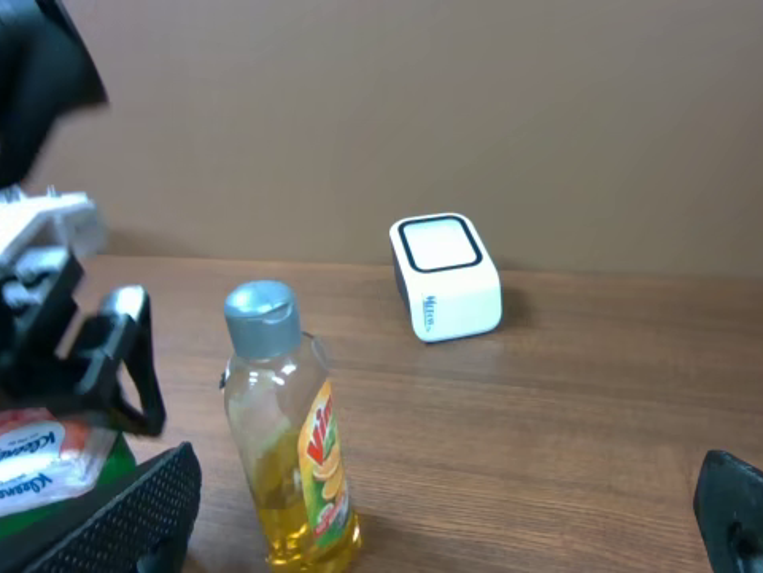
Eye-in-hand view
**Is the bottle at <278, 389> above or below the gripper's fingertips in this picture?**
Above.

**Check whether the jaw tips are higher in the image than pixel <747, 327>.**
No.

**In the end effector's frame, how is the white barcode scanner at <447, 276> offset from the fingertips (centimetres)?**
Left 0.3 centimetres, then down 12.2 centimetres, then forward 37.1 centimetres.

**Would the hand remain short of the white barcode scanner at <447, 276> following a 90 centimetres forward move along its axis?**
No.

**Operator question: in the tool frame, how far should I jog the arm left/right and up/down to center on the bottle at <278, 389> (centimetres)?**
Left 7.5 centimetres, then down 6.4 centimetres.

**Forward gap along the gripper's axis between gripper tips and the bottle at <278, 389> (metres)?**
0.115 metres.

